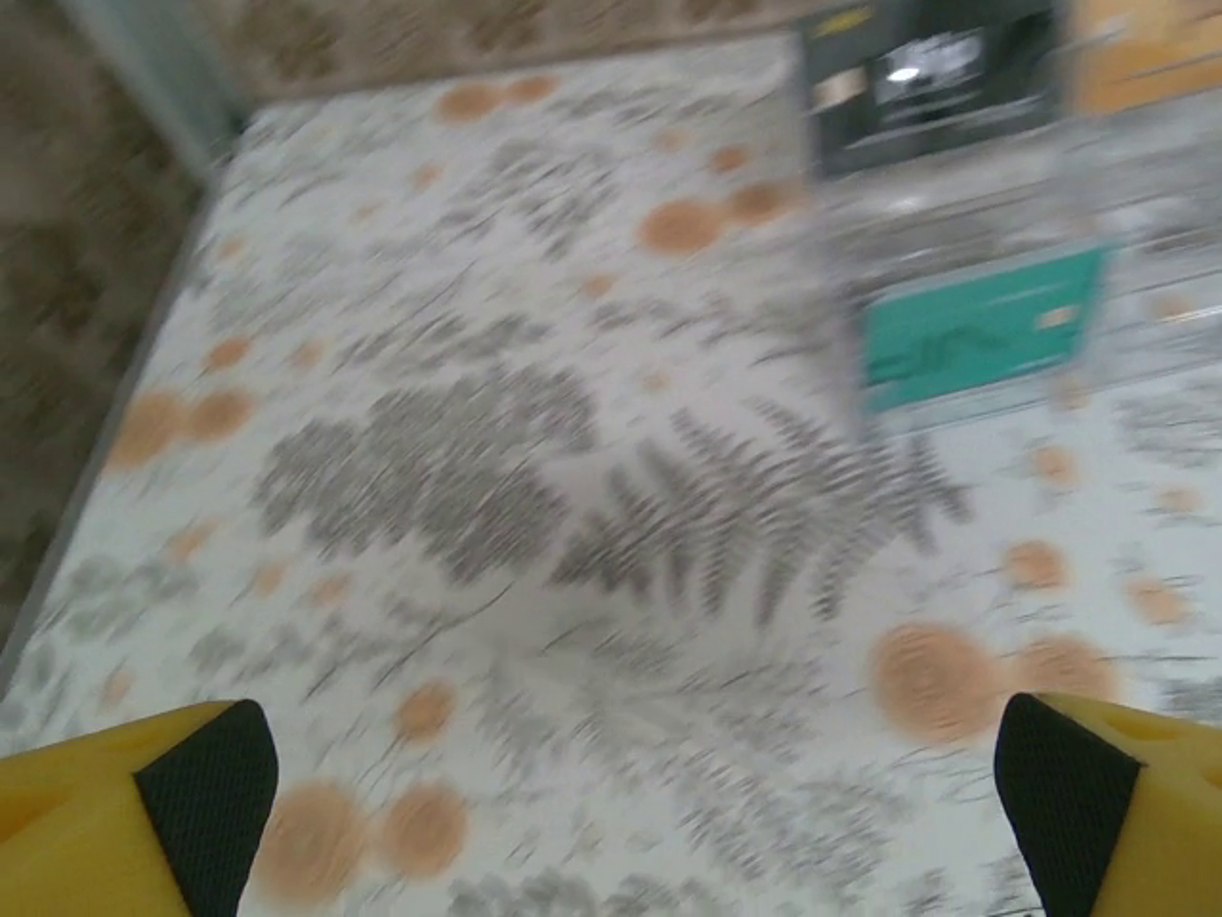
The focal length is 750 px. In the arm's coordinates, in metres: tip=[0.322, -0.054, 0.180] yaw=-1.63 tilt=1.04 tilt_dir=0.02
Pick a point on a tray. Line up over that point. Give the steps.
Tray: pixel (955, 220)
Where the gripper would land: (698, 858)
Gap right in the image ≈ 0.136 m
Gap up in the image ≈ 0.257 m
Image right, in the arm's axes = (cos(yaw), sin(yaw)) = (cos(-1.63), sin(-1.63)) = (-0.059, -0.998)
Image up, in the arm's axes = (-sin(yaw), cos(yaw)) = (0.998, -0.059)
Move = gap right × image right + gap up × image up = 0.136 × (-0.059, -0.998) + 0.257 × (0.998, -0.059) = (0.248, -0.151) m
Target = tip + move = (0.322, -0.054) + (0.248, -0.151) = (0.570, -0.205) m
Length of the move = √(0.248² + (-0.151)²) = 0.290 m
Already lined up (within 0.02 m)? 0.290 ≥ 0.02, so no
